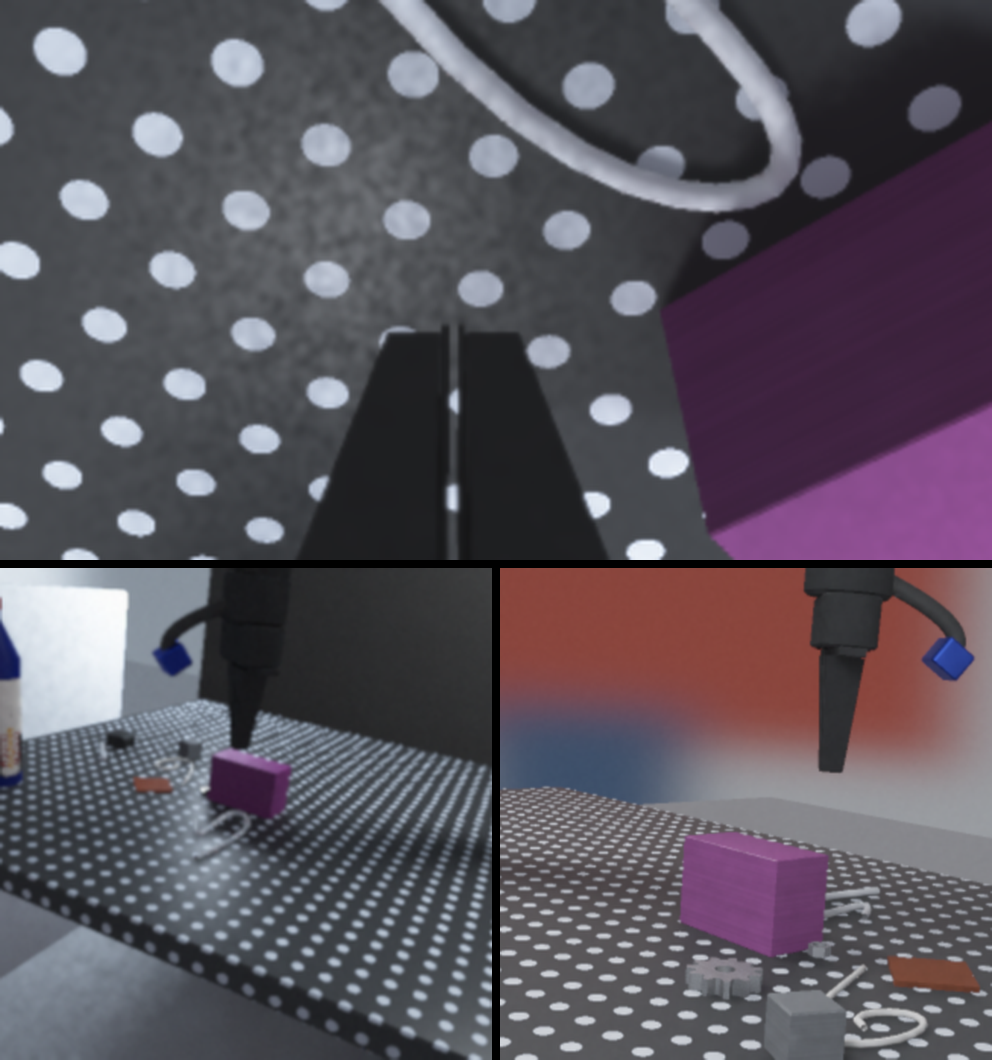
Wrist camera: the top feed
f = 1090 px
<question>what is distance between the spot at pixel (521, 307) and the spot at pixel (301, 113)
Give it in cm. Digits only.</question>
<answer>6.4</answer>
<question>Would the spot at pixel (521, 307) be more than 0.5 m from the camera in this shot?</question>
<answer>Nope</answer>
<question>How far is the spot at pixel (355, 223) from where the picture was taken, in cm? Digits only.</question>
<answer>22.3</answer>
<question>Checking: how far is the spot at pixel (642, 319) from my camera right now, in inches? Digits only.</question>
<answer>9.4</answer>
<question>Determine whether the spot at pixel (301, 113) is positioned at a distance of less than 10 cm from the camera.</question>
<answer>Nope</answer>
